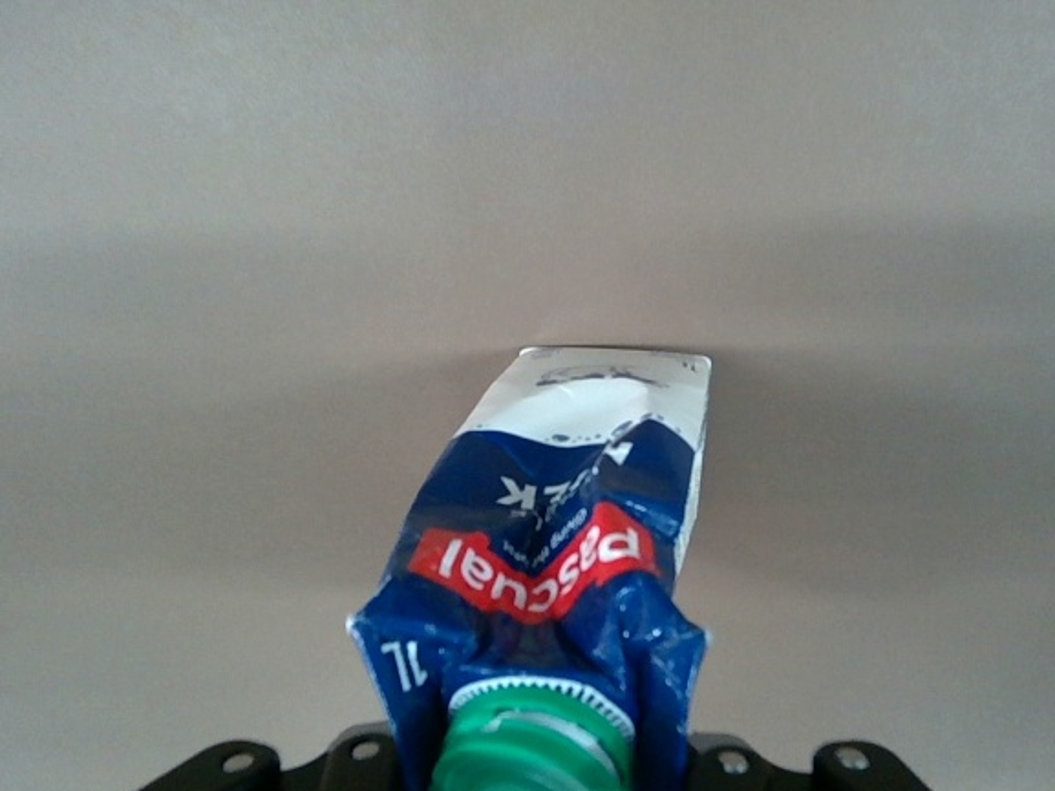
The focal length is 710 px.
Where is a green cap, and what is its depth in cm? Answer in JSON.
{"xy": [531, 780], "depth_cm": 10.3}
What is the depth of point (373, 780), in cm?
10.8
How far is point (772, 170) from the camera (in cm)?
25.4
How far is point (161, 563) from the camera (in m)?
0.339
